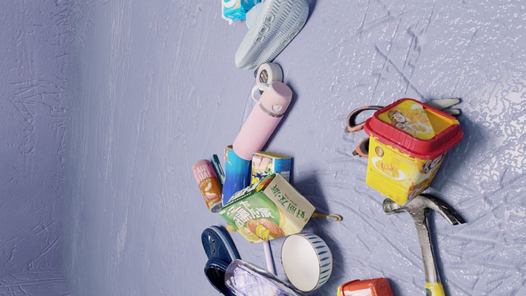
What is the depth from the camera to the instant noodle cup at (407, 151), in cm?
64.4
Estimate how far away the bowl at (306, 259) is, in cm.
87.2
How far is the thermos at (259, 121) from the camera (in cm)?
96.2
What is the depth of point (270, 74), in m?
0.944
